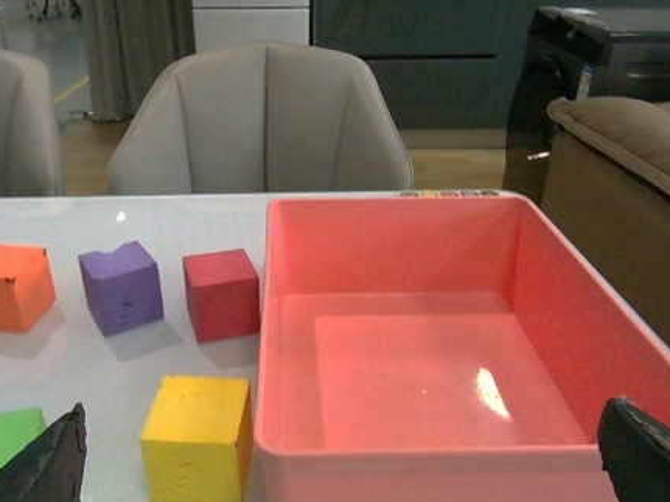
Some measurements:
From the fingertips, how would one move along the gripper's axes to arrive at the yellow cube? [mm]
Left: 51 mm, down: 199 mm and forward: 208 mm
